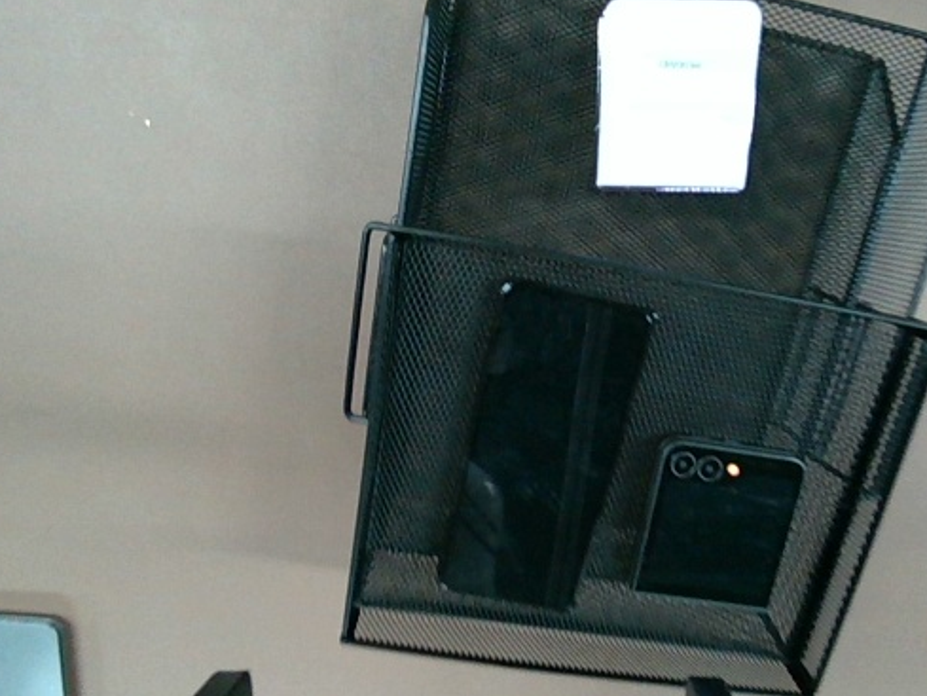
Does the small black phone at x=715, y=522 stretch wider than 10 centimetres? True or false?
False.
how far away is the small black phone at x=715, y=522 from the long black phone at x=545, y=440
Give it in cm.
It's about 9.5 centimetres.
